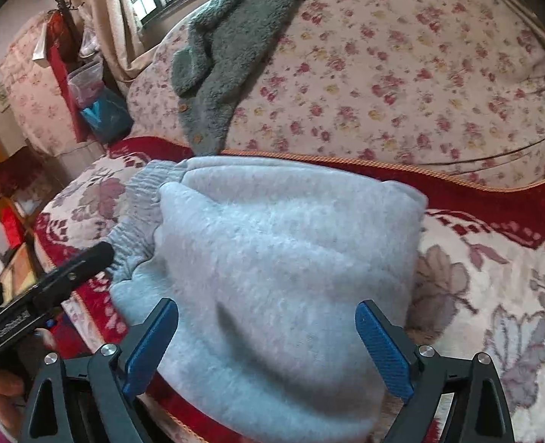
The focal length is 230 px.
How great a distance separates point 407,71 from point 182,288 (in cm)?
50.6

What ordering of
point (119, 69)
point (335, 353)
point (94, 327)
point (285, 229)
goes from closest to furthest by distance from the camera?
point (335, 353) < point (285, 229) < point (94, 327) < point (119, 69)

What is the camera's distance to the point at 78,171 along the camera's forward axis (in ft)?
3.702

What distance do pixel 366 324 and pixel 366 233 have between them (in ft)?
0.230

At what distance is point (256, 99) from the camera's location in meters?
0.501

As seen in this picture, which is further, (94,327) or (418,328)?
(94,327)

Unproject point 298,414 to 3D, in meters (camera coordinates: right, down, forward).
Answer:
(0.015, 0.106, 0.095)

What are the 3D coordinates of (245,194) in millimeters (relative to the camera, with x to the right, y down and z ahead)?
(-21, -21, 181)

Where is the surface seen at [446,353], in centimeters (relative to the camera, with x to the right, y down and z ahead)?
(16.9, 12.2, 14.9)

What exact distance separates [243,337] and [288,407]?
0.164 ft

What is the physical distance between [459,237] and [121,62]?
1.212m

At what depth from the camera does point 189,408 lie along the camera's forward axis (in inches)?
6.81

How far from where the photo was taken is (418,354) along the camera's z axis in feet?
0.202

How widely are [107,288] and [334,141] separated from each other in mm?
512

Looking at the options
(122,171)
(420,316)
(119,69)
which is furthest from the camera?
(119,69)

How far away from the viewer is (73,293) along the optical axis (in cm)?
35.9

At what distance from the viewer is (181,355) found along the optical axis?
0.118 metres

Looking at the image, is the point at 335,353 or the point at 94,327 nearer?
the point at 335,353

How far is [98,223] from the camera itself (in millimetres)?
473

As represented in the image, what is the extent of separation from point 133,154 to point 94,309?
1.635ft

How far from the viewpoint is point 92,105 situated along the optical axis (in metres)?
0.698

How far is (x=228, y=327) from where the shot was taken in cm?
12.5

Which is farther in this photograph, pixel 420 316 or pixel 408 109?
pixel 408 109
